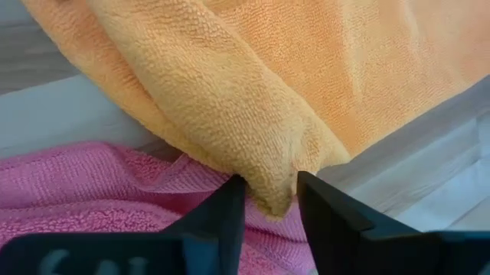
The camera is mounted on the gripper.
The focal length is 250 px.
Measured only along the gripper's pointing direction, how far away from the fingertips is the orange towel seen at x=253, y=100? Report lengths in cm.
1.3 cm
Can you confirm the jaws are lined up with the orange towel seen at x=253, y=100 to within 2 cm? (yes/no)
no
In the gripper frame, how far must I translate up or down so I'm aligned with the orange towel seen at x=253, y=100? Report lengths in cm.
3.4 cm up
